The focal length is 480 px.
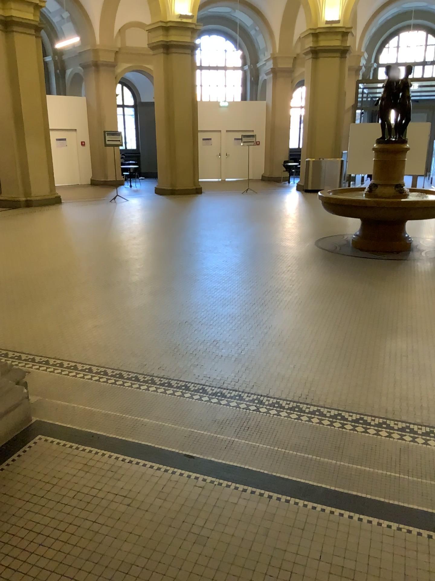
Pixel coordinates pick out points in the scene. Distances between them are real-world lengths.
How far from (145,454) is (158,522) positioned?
1.54 feet

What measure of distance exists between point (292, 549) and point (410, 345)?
2291mm

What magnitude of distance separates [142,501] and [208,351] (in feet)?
5.31

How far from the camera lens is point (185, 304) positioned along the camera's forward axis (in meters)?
4.68

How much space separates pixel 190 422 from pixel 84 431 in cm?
59

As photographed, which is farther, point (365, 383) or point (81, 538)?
point (365, 383)

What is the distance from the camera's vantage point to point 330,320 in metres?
4.30

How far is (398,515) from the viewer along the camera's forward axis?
205cm

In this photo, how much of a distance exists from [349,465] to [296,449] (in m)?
0.27

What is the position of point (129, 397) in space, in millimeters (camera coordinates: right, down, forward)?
(-554, 715, 3051)

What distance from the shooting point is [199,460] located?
7.91ft

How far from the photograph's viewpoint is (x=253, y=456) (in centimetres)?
244

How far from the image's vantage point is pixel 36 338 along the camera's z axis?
3.94 metres

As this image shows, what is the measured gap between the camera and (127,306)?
15.2ft

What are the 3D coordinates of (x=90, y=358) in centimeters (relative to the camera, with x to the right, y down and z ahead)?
(-93, 55, 357)

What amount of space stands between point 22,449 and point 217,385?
48.4 inches

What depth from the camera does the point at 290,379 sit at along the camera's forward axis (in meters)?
3.27

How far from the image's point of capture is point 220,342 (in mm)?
3834

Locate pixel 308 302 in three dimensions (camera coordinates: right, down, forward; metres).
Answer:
(0.90, 0.17, 4.75)
